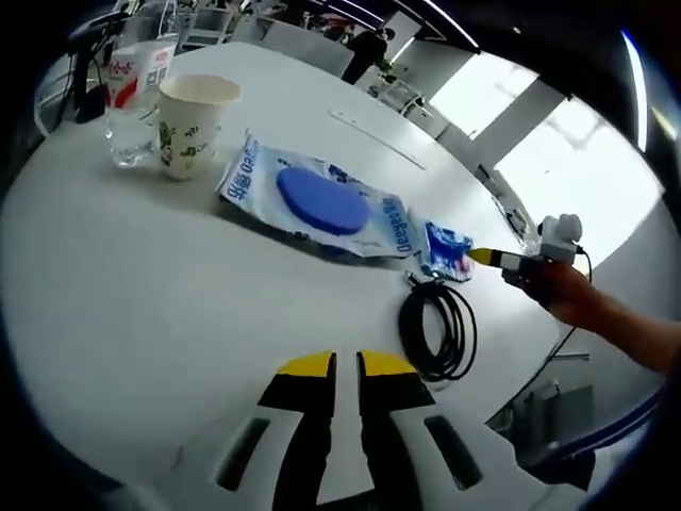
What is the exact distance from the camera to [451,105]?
3066mm

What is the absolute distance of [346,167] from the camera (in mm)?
307

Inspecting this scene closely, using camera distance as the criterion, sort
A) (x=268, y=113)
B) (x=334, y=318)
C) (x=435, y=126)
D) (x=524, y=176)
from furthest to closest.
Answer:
(x=435, y=126) → (x=524, y=176) → (x=268, y=113) → (x=334, y=318)

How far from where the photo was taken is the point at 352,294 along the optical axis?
192 millimetres

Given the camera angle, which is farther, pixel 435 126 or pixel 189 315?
pixel 435 126

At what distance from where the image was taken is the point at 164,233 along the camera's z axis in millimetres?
123

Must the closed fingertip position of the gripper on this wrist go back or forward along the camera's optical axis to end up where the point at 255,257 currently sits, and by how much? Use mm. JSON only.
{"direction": "forward", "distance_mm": 35}

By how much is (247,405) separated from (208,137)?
0.19m

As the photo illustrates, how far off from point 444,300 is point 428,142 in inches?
33.55

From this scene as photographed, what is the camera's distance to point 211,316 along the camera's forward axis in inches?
4.69

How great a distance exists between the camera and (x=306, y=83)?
48.4 centimetres

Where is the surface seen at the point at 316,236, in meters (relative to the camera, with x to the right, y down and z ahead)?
(-0.026, -0.015, 0.191)

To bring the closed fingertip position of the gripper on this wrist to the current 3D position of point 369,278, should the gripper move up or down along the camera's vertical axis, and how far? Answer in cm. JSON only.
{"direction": "up", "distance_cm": 2.7}

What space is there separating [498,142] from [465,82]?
1701 millimetres

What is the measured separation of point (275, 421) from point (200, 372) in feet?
0.25

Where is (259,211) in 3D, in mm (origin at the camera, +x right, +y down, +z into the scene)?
(-71, -34, 170)

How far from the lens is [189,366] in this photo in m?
0.10

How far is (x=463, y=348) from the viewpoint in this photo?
22.1 centimetres

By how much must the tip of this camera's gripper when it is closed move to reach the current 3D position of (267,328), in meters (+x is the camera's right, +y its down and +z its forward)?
(-0.050, -0.001, 0.013)

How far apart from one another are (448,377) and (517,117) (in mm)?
3458

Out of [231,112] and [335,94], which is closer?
[231,112]

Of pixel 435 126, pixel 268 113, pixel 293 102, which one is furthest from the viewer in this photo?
pixel 435 126

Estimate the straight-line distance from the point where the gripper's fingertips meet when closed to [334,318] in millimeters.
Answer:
46

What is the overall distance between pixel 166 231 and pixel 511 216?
1784mm

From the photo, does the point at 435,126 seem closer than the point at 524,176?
No

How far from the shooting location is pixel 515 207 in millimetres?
2069

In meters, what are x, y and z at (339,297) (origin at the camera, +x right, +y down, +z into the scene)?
(-0.006, 0.036, 0.183)
